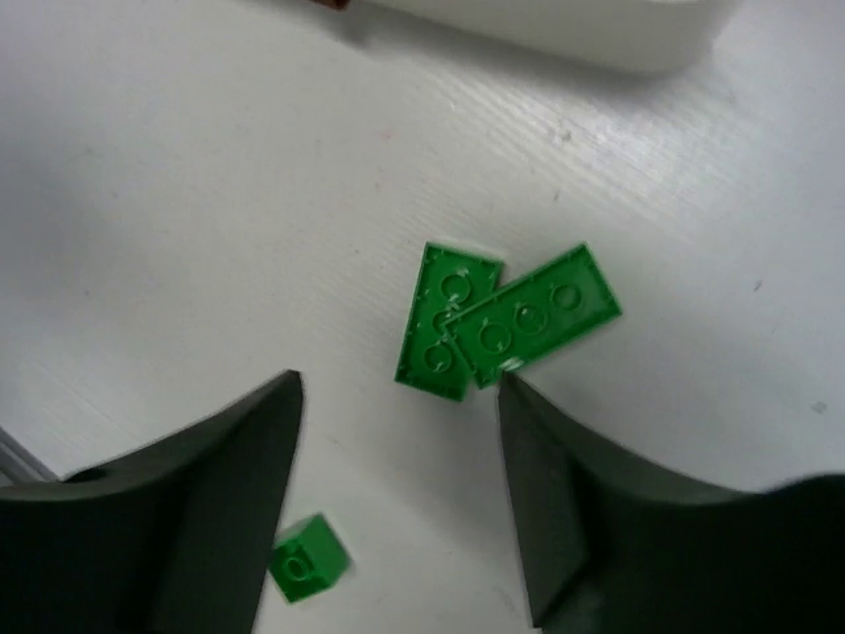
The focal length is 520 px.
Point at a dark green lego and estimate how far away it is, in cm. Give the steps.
Pixel: (456, 278)
Opposite edges: (425, 390), (465, 252)
Span in pixels = sqrt((465 - 425)**2 + (390 - 252)**2) = 144 px
Actual span ~ 6.3 cm
Distance from the camera = focal length * actual span / span in pixels = 520 * 6.3 / 144 = 22.8 cm
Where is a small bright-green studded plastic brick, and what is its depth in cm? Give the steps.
Pixel: (309, 562)
Opposite edges: (288, 528), (324, 588)
Span in pixels = sqrt((324 - 288)**2 + (588 - 528)**2) = 70 px
Actual span ~ 3.5 cm
Distance from the camera = focal length * actual span / span in pixels = 520 * 3.5 / 70 = 26.0 cm
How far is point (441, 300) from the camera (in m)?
0.22
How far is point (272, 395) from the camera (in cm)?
11.8
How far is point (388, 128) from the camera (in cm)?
22.1
